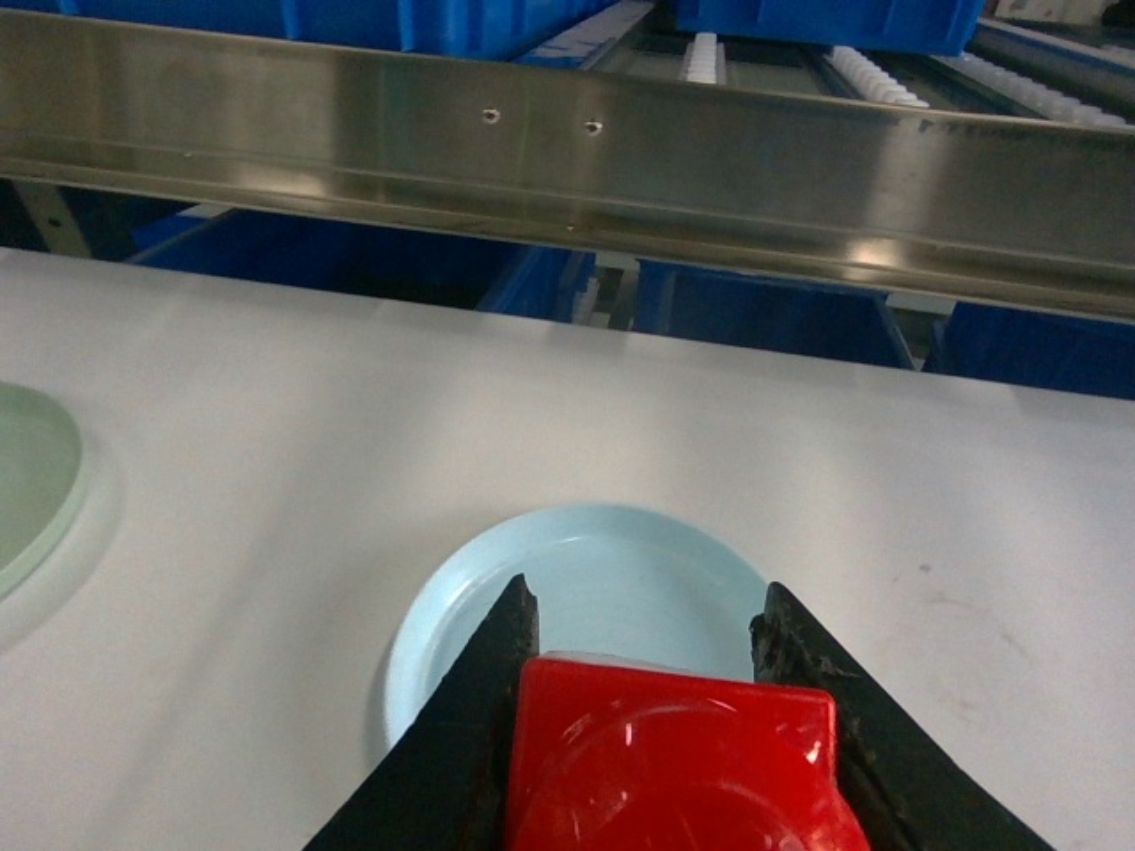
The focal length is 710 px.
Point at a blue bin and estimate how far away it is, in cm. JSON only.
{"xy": [919, 27], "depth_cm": 78.1}
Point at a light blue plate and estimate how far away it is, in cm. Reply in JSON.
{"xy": [628, 584], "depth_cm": 35.1}
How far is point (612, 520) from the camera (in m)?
0.367
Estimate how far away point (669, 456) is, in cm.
42.2
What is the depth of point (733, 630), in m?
0.337
